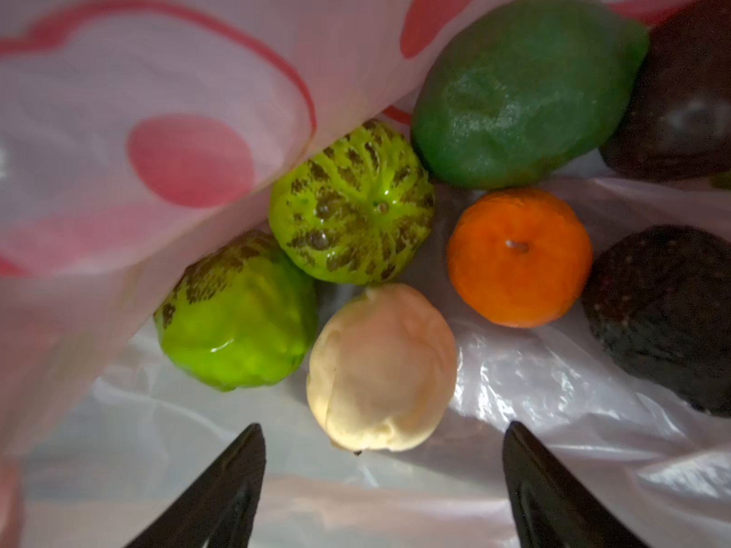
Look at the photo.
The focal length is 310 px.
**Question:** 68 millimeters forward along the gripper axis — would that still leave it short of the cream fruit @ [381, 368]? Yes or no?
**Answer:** no

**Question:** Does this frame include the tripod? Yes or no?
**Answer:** no

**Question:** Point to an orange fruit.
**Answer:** [518, 258]

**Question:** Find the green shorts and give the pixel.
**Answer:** I'd need a view that shows the green shorts, and this one doesn't.

